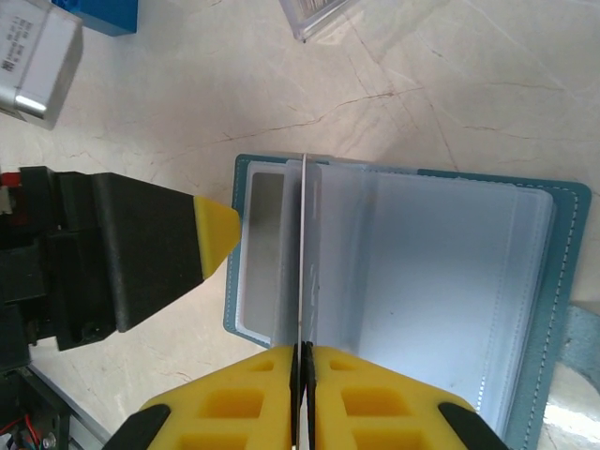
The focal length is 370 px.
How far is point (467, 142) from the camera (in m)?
0.144
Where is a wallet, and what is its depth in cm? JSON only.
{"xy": [432, 274], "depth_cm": 15.2}
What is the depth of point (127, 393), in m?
0.295
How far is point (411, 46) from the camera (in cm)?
15.4
